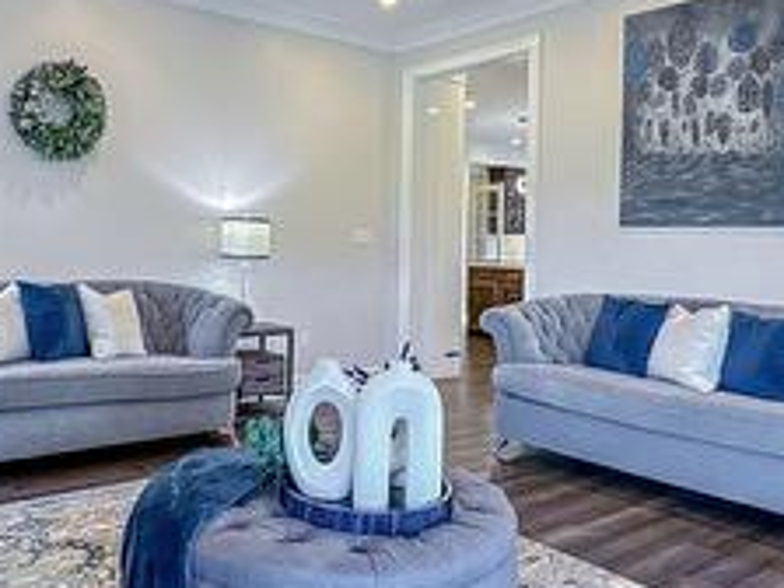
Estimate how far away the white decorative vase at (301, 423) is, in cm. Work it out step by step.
Edges: (326, 358), (317, 499)
Actual span ≈ 38.5 cm
Span in pixels = √((326 - 317)² + (499 - 358)²) = 141 px
Focal length ≈ 780 px
Distance = focal length · actual span / span in pixels = 780 · 38.5 / 141 = 213.0 cm
